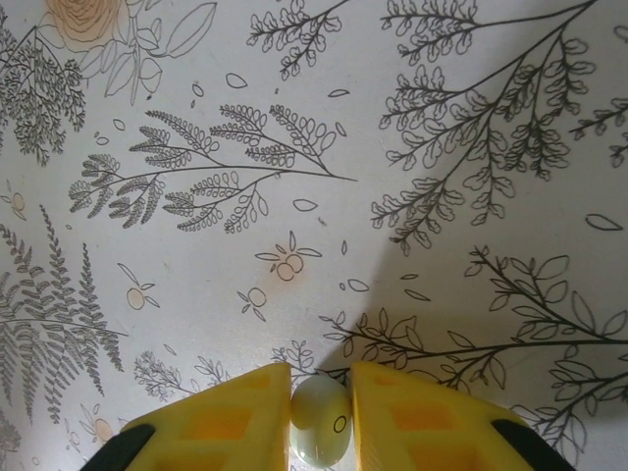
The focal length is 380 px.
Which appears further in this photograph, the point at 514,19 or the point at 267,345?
the point at 267,345

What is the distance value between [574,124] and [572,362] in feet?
0.150

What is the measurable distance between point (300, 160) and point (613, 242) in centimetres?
6.6

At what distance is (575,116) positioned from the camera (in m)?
0.068

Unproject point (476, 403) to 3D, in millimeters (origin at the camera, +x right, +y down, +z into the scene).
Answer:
(29, 31, 69)

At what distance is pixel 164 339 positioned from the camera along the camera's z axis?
0.129 meters

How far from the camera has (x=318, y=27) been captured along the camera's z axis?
8.7 centimetres

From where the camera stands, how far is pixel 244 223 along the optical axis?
10.5cm

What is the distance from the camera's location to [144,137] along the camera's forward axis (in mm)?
117

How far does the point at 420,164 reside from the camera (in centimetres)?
8.2

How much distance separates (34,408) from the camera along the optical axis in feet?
0.591

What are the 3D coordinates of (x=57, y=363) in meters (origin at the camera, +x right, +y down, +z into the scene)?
(-0.112, 0.055, 0.164)

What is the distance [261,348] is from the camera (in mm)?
110

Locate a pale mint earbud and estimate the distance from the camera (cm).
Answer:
[320, 432], 8.6 cm

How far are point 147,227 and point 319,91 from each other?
0.072 metres

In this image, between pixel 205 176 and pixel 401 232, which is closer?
pixel 401 232

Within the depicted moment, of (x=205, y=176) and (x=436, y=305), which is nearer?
(x=436, y=305)

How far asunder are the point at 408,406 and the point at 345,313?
29mm
